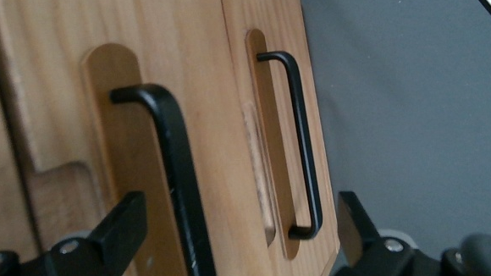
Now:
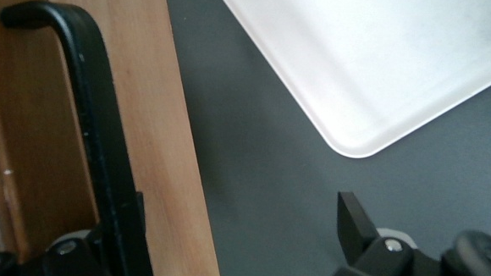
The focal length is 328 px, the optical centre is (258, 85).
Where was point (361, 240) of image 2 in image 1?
on the gripper
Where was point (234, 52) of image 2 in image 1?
[476, 36]
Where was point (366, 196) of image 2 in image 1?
out of view
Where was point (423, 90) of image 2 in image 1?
out of view
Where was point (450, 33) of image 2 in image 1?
out of view
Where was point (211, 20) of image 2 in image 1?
out of view
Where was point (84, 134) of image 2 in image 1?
on the gripper
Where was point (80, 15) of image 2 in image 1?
on the gripper
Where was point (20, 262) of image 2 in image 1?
on the gripper
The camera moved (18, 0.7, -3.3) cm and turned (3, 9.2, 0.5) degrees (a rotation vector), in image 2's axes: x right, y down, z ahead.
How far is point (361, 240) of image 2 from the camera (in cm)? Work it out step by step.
Match in image 1: it moves with the camera, so can't triangulate
Depth by eye ≈ 10.3 cm
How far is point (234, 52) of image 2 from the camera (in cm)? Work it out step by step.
Match in image 1: (476, 36)
Lens distortion: small
Corrected for the turn = (476, 36) rotated by (-3, -9.2, -0.5) degrees = (405, 55)
Parallax in x = 405 − 234 = 171 px
Pixels from centre = 405 − 258 = 147 px
Depth = (focal length × move right − pixels from centre × move ahead) ÷ parallax = (328 × 18 − 147 × (-3.3)) ÷ 171 = (5904 − (-485.1)) ÷ 171 = 6389.1 ÷ 171 = 37.4 cm
